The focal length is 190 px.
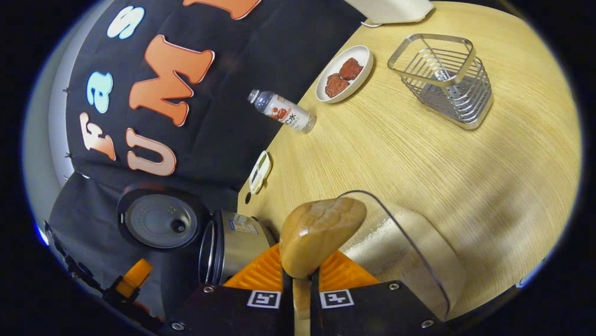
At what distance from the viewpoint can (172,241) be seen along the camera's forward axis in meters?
0.39

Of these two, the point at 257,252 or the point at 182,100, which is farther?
the point at 182,100

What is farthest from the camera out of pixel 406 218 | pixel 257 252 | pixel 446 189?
pixel 257 252

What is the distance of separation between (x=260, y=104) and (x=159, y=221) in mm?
429

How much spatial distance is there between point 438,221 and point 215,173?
90.7 centimetres

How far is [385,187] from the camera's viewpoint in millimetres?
243

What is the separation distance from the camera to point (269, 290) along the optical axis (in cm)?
7.6

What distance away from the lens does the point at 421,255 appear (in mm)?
152

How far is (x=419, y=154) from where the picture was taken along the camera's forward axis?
21.0 centimetres

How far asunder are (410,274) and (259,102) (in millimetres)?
474

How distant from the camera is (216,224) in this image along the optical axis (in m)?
0.32

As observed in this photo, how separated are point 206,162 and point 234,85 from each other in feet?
1.40

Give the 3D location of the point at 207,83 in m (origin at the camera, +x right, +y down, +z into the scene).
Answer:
(-0.334, -0.347, 0.576)

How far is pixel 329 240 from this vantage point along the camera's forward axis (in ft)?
0.26

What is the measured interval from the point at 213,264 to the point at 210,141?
2.057 feet

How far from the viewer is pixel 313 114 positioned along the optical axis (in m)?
0.53

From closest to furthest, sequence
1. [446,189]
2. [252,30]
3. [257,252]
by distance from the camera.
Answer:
[446,189], [257,252], [252,30]

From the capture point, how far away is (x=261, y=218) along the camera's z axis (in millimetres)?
578

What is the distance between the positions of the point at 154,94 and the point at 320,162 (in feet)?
2.30

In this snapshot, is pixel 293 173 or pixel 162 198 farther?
pixel 293 173

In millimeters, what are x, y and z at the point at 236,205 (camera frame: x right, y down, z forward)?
(-354, 248, 1033)

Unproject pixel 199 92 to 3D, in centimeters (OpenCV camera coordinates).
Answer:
(-37.4, -31.6, 58.9)

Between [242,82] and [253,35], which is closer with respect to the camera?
[253,35]
